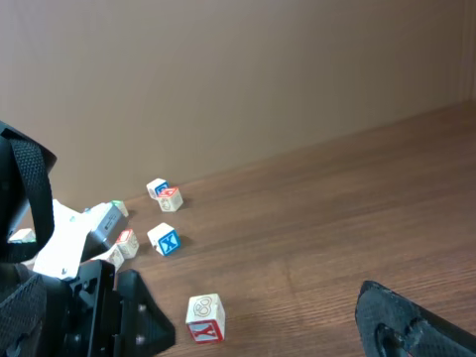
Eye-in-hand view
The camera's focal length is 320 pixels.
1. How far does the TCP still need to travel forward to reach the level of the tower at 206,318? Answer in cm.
13.4
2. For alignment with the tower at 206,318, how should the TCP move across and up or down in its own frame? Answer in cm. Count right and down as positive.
[0.4, 16.0]
